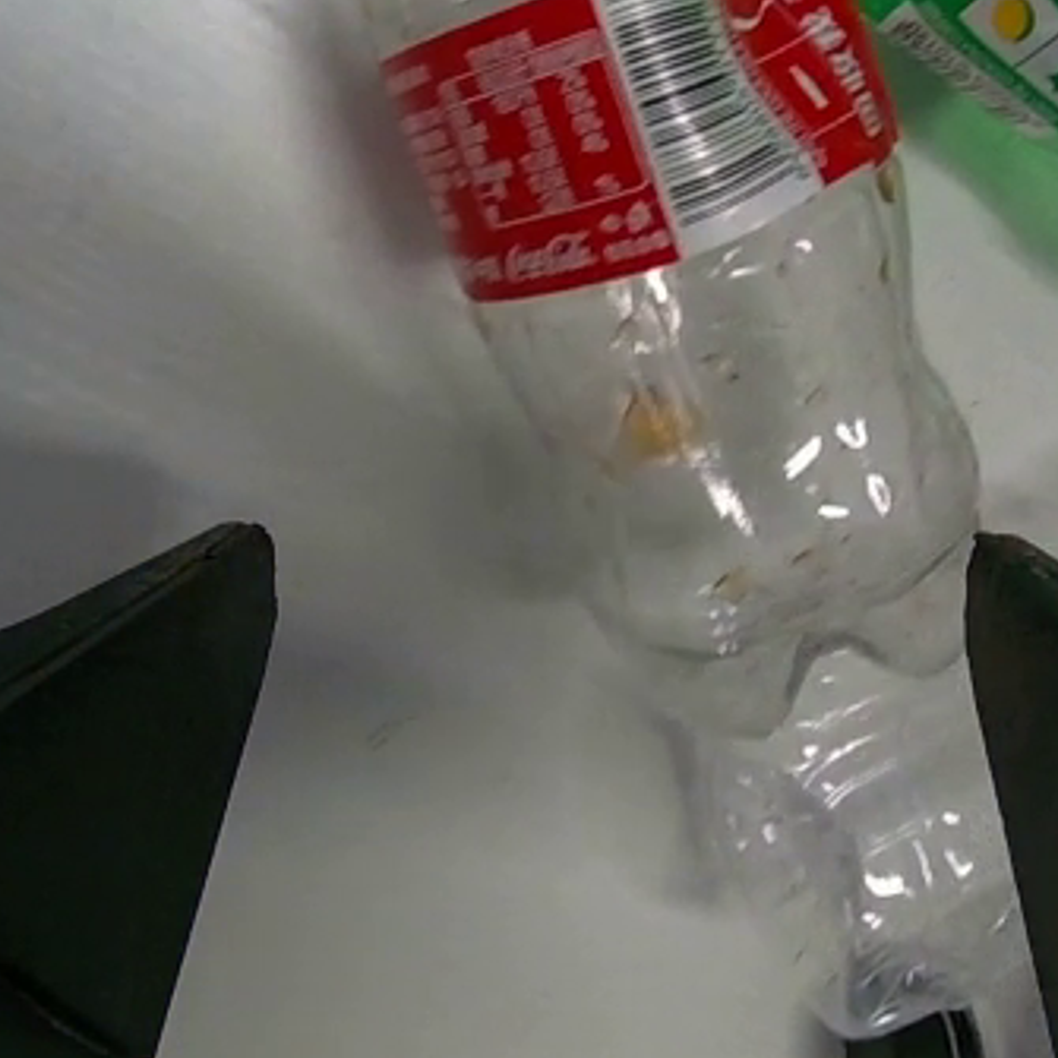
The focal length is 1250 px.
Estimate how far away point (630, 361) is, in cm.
14.3
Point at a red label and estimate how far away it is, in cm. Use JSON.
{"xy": [623, 121], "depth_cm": 12.9}
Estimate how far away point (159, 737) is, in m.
0.118
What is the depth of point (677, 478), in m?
0.150
